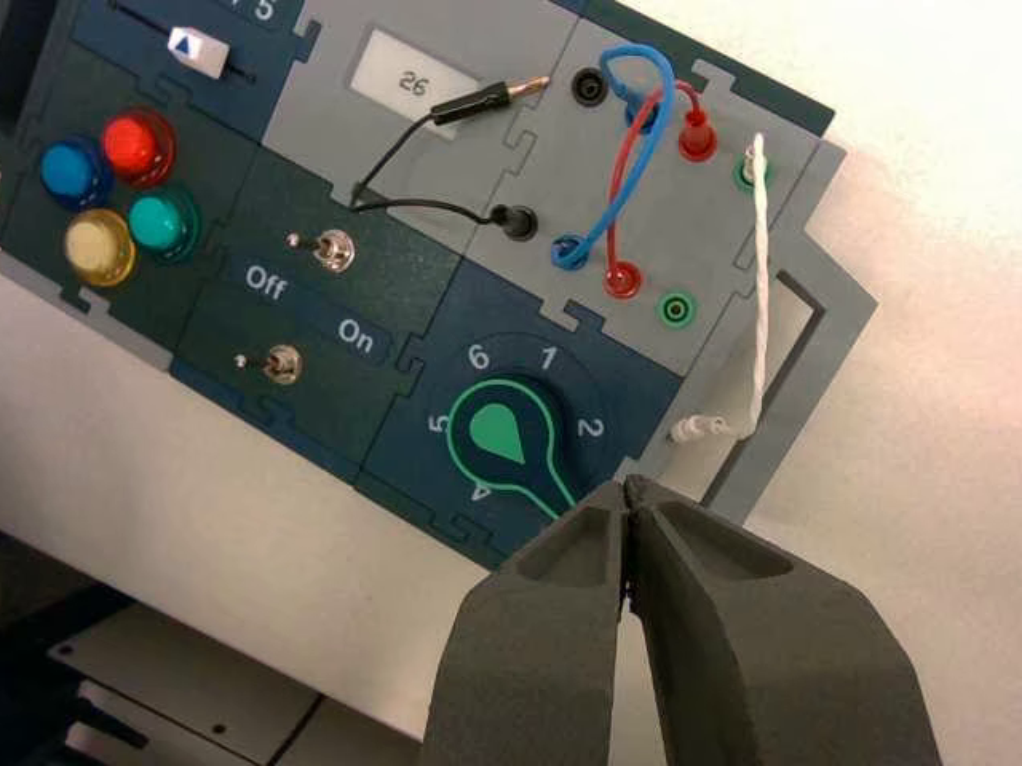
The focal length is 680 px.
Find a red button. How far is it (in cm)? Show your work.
Location: (139, 136)
Edges: (112, 164), (171, 131)
Size in the image = √((171 - 112)² + (164 - 131)²) = 68 px
True size ≈ 2.8 cm
Distance from the camera = focal length × true size / size in the image = 680 × 2.8 / 68 = 28.0 cm
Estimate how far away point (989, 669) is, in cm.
33.4
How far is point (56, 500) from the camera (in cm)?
41.0
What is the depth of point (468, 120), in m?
0.266
